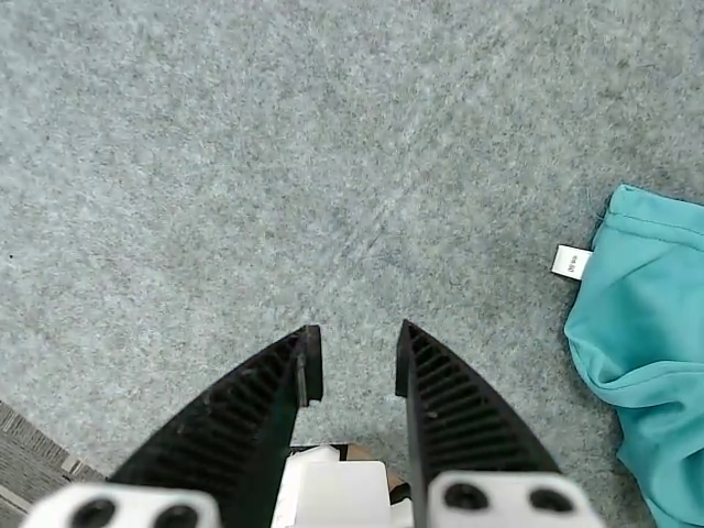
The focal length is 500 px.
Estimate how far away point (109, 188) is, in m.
0.242
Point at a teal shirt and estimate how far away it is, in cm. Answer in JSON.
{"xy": [649, 331], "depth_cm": 22.7}
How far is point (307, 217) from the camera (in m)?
0.243
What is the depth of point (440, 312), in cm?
25.1
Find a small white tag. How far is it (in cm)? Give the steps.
Position in the image: (572, 263)
Edge pixels: (567, 276), (575, 247)
Span in pixels = √((575 − 567)² + (276 − 247)²) = 30 px
True span ≈ 1.4 cm
Distance = focal length × true span ÷ span in pixels = 500 × 1.4 ÷ 30 = 23.3 cm
